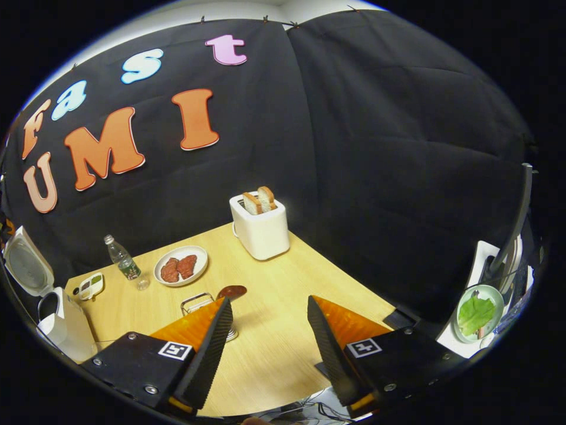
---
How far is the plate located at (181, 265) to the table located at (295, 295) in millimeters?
381
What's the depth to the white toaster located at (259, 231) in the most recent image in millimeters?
493
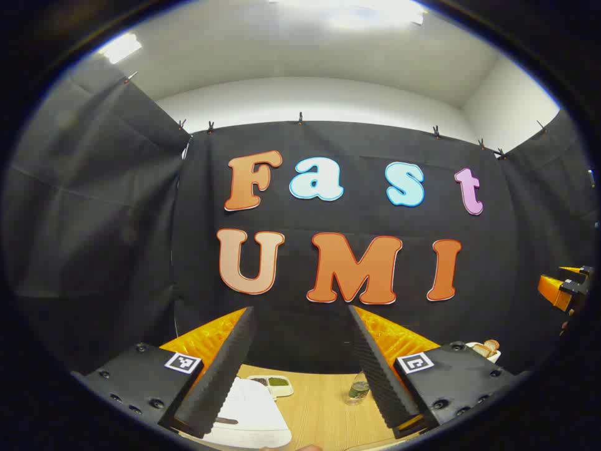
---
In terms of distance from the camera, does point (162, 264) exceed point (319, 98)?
no
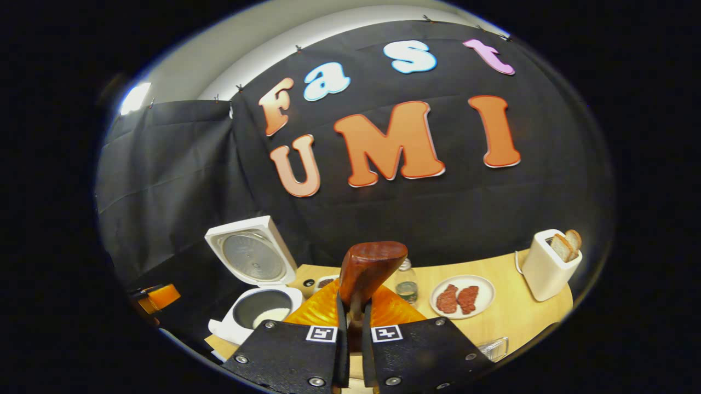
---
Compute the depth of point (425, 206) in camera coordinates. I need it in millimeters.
610
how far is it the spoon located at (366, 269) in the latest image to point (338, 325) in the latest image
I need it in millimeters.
42
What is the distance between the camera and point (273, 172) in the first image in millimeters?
902
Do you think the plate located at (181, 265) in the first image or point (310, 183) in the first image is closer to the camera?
plate located at (181, 265) in the first image
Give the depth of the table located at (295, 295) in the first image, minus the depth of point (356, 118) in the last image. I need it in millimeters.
-179
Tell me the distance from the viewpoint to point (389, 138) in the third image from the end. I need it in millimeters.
573
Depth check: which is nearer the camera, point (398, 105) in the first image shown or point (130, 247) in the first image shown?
point (398, 105) in the first image shown
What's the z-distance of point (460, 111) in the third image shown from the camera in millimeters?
448
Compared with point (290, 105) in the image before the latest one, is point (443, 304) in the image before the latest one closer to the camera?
yes
